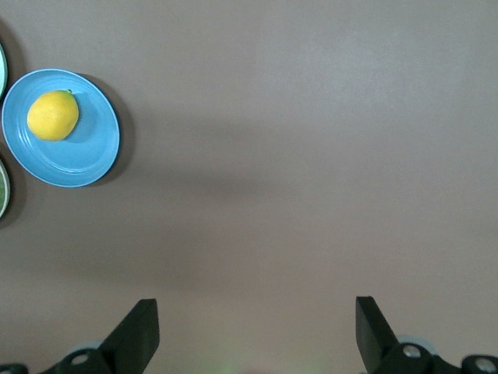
> Suppose the blue plate located at (74,161) and a cup placed at the exact middle of the image trade positions. Which way does the blue plate located at (74,161) travel, right or left? Answer in JSON.
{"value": "right"}
> If a camera held a short fixed distance away must tile images to capture a whole object, which of the blue plate located at (74,161) or the lemon located at (53,115) would need fewer tiles? Answer in JSON.
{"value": "the lemon"}
> The lemon located at (53,115) would end up on which side, left or right, if the picture were turned through 180°? Answer in JSON.
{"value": "right"}
> Claim one: the lemon located at (53,115) is longer than the blue plate located at (74,161). Claim two: the lemon located at (53,115) is shorter than the blue plate located at (74,161). Which one can be rejected, claim two or claim one? Answer in JSON.
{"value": "claim one"}
> Would a gripper starting at the right edge of the image have less or more risk of hitting the blue plate located at (74,161) than one at the left edge? Answer in JSON.
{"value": "less"}
